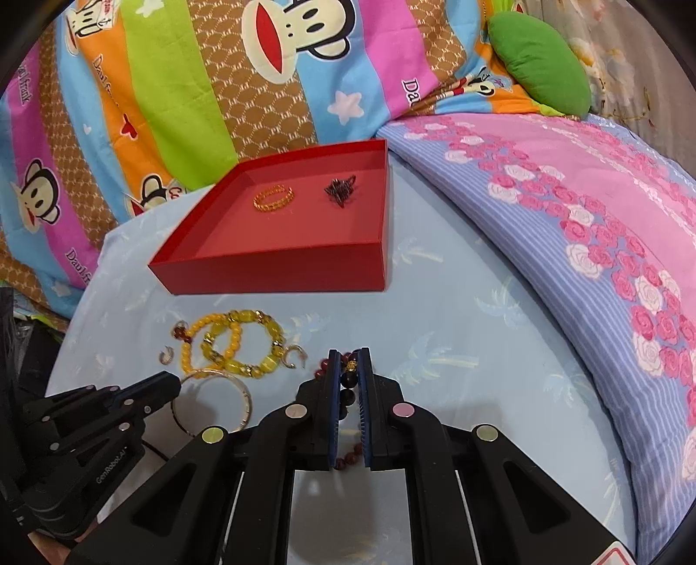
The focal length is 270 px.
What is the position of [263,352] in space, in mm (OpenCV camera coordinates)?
(-66, 46, 196)

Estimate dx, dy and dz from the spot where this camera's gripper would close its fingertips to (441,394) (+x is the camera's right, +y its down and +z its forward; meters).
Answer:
(0.056, 0.027, 0.023)

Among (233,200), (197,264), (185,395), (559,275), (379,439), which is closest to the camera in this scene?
(379,439)

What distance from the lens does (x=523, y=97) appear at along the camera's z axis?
0.419 m

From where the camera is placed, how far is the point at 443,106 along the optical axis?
41.7 cm

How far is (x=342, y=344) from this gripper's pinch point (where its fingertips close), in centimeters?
6.1

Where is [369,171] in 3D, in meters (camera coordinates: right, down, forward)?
(0.029, -0.175, 0.365)

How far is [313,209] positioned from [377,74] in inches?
11.53

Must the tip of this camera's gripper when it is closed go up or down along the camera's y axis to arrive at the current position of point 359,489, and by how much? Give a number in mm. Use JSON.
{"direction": "down", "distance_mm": 74}

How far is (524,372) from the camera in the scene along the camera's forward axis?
0.146 m

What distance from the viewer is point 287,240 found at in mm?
285

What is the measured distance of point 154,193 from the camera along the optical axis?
0.419 metres

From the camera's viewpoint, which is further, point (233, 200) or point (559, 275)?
point (233, 200)

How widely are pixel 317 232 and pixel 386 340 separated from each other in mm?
153

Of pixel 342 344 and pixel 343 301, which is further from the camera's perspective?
pixel 343 301

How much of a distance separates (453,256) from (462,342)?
88 millimetres

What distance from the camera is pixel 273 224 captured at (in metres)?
0.314

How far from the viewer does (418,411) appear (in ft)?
0.237

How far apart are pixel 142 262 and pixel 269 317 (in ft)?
1.027

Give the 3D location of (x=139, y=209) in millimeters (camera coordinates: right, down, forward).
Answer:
(-453, -180, 433)

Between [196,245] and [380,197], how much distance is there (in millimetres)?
241

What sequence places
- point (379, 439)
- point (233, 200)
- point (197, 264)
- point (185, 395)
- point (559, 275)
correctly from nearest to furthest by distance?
point (379, 439) → point (559, 275) → point (185, 395) → point (197, 264) → point (233, 200)

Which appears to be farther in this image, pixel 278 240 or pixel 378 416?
pixel 278 240

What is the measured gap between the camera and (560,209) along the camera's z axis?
0.642 ft

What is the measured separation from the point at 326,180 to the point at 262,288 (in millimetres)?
217

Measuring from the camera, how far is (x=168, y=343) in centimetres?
21.9

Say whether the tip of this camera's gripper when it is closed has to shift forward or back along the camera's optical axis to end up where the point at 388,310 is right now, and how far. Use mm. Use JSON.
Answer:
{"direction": "forward", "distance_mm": 73}
